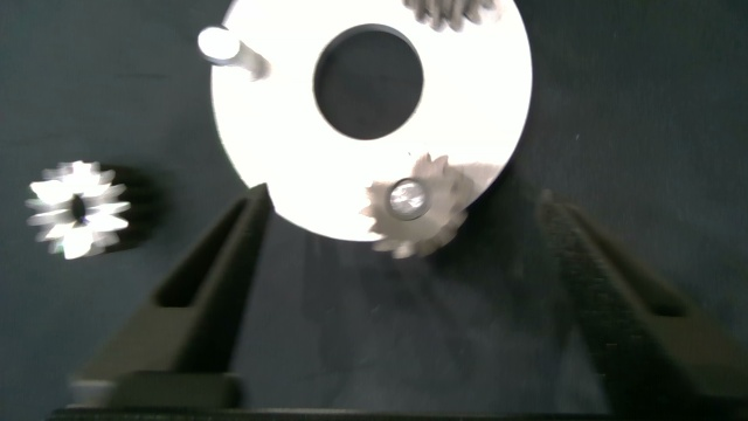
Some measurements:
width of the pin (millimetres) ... 15
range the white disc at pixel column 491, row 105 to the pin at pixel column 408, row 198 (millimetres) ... 59
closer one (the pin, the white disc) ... pin
